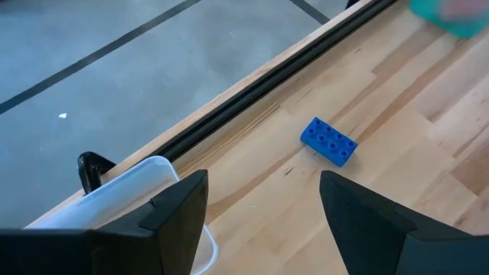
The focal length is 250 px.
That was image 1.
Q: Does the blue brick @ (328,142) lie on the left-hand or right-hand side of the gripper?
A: right
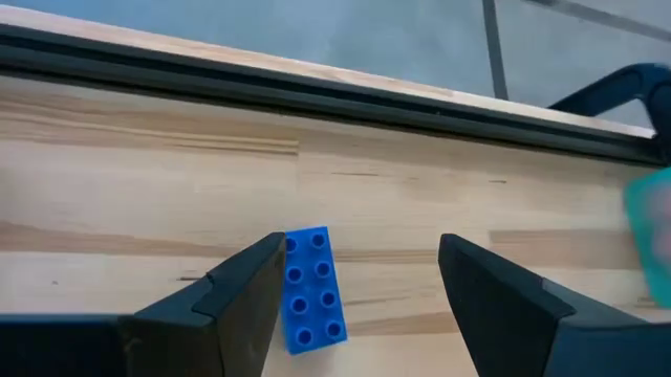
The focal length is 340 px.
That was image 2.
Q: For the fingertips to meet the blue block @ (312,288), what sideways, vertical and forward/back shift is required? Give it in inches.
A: 0.9in to the left; 2.3in down; 2.4in forward
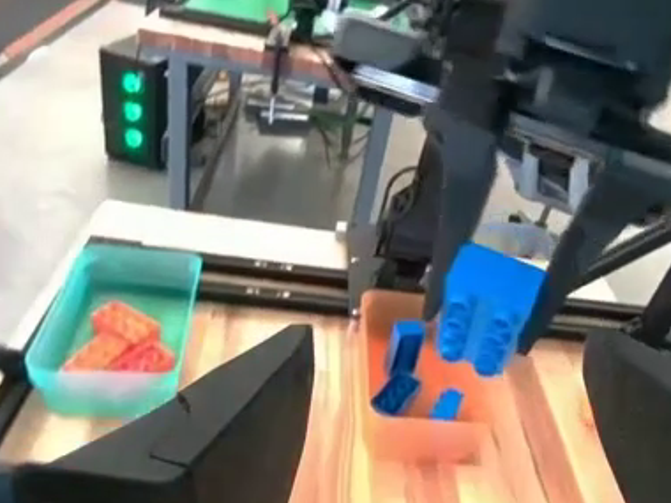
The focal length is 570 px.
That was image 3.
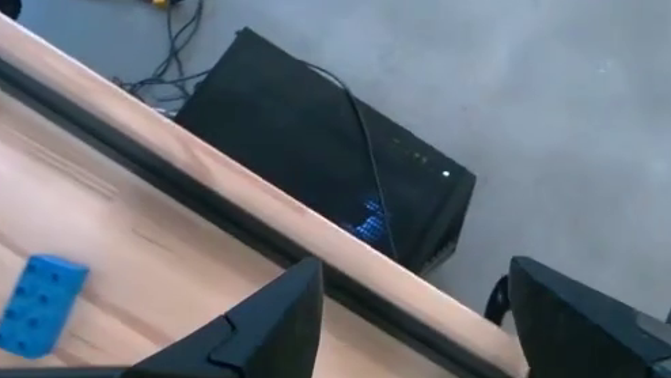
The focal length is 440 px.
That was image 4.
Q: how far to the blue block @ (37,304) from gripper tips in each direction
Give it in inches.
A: 9.7in to the left; 4.6in down; 6.2in forward
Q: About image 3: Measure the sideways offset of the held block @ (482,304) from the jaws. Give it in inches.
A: 0.8in to the right
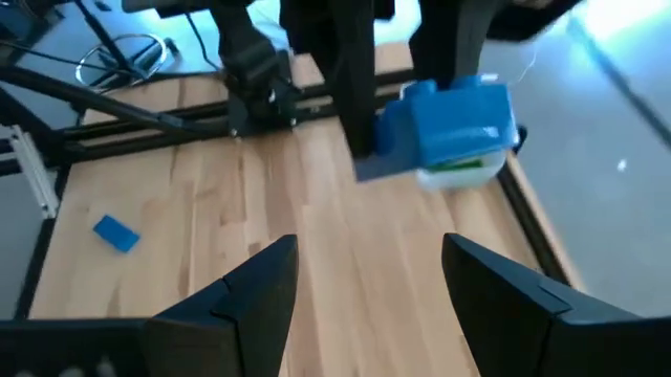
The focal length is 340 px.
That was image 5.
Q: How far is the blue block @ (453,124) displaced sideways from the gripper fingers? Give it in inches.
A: 0.9in to the right
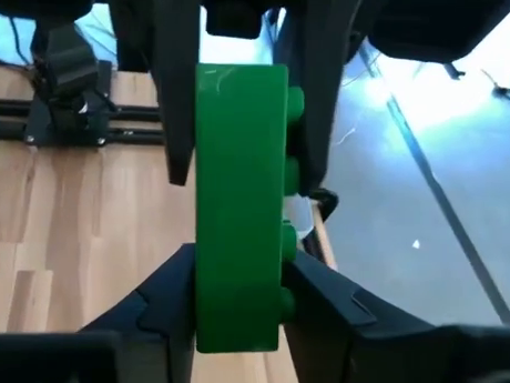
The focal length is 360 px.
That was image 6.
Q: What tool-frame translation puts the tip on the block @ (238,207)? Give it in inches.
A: 0.1in to the left; 0.9in up; 0.6in back
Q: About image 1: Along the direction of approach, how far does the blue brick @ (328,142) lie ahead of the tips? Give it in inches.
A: roughly 7.7in
